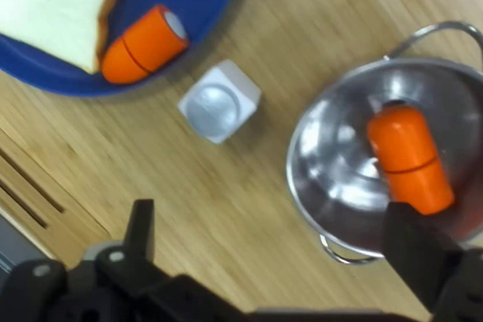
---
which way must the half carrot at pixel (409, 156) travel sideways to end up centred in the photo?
Left.

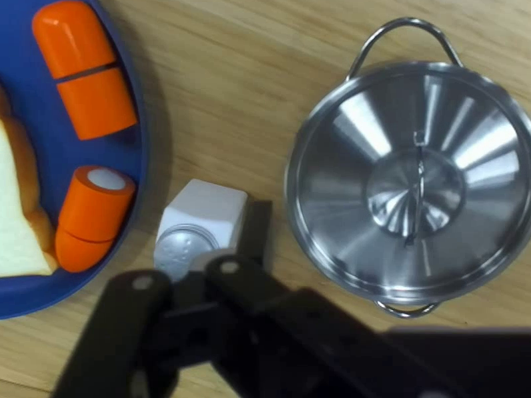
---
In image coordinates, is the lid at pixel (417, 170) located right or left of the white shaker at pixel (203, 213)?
Right.

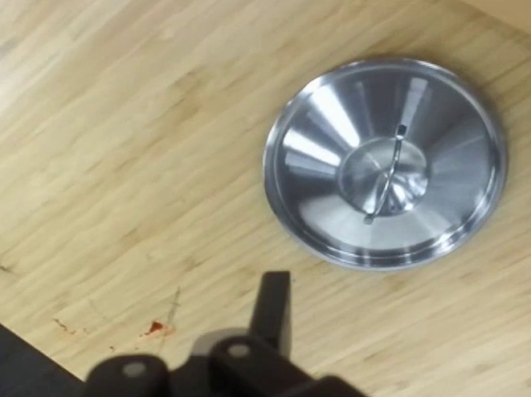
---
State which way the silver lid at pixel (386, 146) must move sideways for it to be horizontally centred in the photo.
Left.

